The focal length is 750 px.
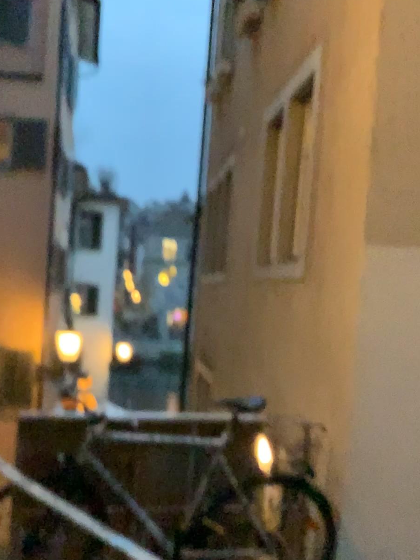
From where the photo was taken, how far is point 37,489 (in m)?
2.38

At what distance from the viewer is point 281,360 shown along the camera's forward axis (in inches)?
191

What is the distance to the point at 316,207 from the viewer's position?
4770mm

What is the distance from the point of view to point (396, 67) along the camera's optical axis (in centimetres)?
384

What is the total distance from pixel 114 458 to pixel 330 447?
1155 millimetres

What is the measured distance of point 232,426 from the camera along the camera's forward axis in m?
3.81

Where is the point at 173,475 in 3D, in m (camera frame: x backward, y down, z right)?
(-3.74, 0.99, -0.18)

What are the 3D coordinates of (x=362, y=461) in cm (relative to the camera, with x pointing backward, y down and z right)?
(-378, 92, 77)

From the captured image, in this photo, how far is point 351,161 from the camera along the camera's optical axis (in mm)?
4072

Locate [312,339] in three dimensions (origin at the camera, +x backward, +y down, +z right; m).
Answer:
(-4.56, 0.36, 0.63)

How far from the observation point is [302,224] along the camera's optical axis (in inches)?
192

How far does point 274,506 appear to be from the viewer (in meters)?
3.70

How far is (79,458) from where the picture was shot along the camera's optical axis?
355cm
